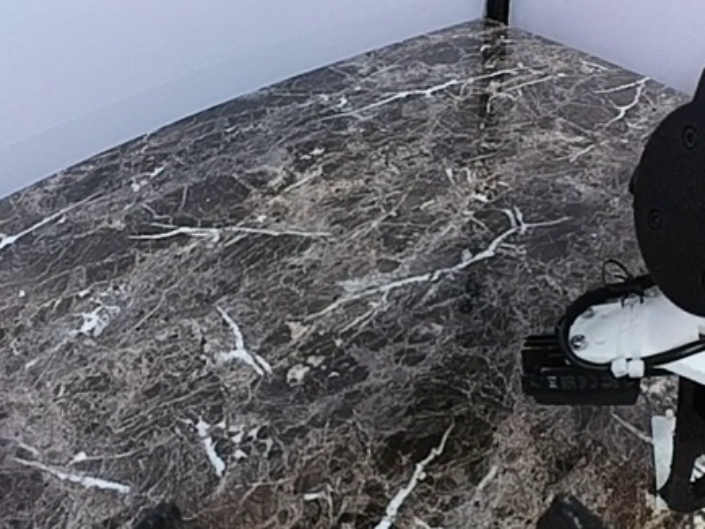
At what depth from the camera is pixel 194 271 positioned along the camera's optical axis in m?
0.409

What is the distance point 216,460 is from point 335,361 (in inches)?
3.77

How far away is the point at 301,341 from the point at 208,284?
90 mm

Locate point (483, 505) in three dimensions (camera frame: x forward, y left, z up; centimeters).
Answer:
(26.7, -6.8, -12.6)

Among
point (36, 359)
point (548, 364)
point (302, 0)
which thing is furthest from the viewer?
point (302, 0)

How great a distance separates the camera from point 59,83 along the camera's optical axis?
1.688 feet

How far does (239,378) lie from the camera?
1.101ft

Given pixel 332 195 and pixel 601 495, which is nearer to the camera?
pixel 601 495

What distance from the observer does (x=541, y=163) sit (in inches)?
19.46

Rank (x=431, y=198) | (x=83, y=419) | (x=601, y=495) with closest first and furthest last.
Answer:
(x=601, y=495) → (x=83, y=419) → (x=431, y=198)

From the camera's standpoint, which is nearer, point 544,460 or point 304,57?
point 544,460

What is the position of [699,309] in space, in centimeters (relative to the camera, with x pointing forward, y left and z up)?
(12.9, -9.2, -1.3)

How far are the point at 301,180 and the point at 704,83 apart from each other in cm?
39.7

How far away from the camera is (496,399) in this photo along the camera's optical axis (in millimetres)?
315

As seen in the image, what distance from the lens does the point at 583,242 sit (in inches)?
16.16

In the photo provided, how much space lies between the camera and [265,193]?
0.478m

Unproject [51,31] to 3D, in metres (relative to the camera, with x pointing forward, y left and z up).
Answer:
(0.479, 0.310, 0.235)

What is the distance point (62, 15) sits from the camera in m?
0.479

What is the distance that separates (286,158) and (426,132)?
0.143 metres

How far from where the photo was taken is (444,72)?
655 mm

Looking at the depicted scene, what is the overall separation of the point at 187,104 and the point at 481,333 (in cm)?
45.6

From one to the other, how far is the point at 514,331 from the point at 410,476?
0.122m
